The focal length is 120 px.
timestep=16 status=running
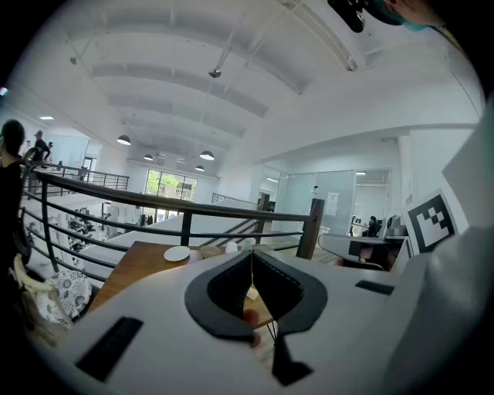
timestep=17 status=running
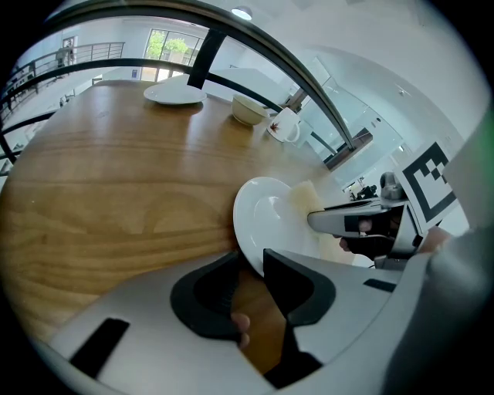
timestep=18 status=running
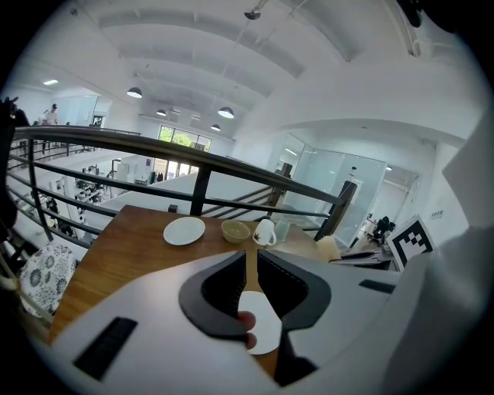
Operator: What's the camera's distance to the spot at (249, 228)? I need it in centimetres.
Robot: 57cm
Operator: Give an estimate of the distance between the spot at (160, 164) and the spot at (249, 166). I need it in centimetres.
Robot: 524cm
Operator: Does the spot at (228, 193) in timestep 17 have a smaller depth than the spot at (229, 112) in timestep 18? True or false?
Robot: true
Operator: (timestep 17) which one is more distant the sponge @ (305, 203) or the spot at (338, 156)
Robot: the spot at (338, 156)
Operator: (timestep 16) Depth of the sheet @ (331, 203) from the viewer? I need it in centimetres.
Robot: 323cm
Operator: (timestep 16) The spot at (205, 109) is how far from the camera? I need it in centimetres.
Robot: 280cm
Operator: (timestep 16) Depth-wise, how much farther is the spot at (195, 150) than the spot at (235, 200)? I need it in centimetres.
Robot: 225cm
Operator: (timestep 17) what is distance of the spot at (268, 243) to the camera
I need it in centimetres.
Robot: 13cm
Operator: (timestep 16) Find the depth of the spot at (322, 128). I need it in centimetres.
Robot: 153cm
